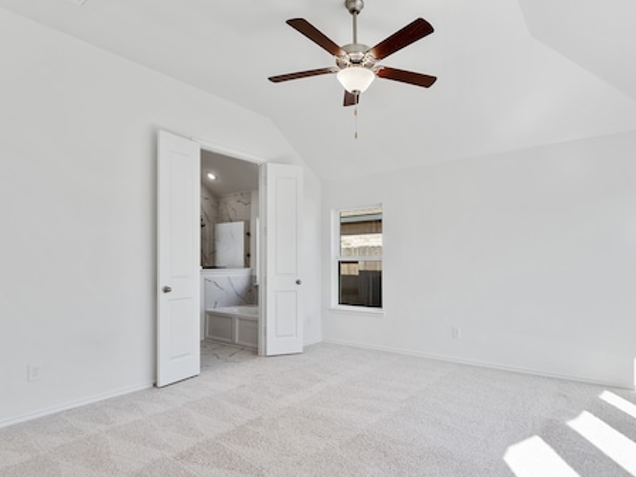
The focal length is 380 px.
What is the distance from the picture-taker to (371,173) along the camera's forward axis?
527cm

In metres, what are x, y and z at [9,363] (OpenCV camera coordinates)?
(-2.26, 0.94, 3.14)

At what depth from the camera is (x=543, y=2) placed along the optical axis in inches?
101

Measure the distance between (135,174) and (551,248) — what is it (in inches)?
166

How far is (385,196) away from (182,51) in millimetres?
2791

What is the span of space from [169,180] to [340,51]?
231 cm

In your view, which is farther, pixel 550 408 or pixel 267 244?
pixel 267 244

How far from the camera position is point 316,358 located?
470cm

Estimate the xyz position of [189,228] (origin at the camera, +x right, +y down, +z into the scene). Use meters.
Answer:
(-1.32, -0.09, 4.23)

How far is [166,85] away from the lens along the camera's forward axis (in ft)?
13.8

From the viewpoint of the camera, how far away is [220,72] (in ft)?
13.4

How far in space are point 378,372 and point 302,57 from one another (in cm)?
325

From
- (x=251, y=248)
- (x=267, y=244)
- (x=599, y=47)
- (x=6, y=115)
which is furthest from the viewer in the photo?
(x=251, y=248)

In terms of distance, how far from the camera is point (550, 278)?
366 centimetres

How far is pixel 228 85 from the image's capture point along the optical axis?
435cm

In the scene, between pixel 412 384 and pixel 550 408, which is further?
pixel 412 384

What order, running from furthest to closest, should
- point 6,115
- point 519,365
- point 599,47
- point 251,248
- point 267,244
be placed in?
point 251,248, point 267,244, point 519,365, point 6,115, point 599,47

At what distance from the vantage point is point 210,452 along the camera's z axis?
248 cm

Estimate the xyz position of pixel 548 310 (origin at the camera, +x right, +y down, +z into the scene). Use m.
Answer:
(2.44, 0.76, 3.66)

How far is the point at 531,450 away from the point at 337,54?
2880 millimetres

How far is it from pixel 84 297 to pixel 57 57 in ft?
6.55

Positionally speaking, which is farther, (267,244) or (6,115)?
(267,244)

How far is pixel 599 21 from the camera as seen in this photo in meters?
2.50
